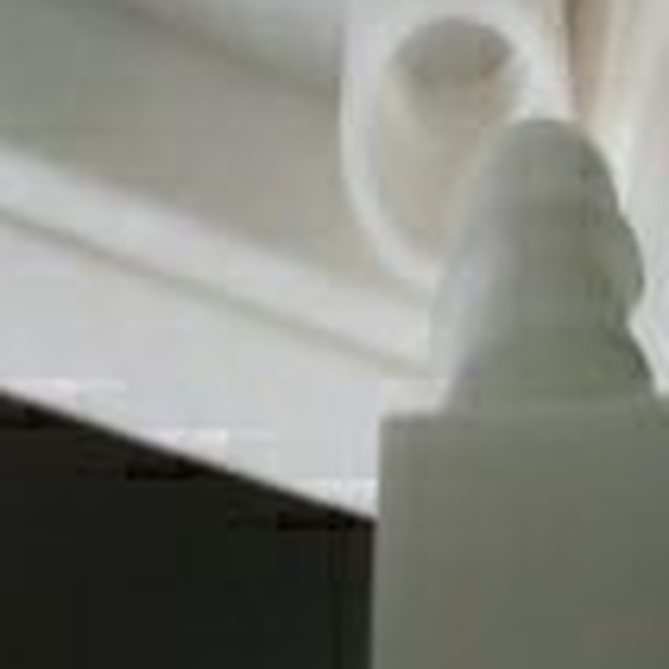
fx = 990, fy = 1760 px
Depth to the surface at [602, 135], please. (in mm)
134 mm from the camera.
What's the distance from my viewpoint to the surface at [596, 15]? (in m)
Estimated at 0.143 m.
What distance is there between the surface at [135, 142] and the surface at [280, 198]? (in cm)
It comes to 2.1 cm.
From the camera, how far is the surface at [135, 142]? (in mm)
That's 153 mm.
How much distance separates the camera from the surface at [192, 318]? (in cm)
It's roughly 15.5 cm from the lens.
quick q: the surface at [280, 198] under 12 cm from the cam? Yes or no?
No
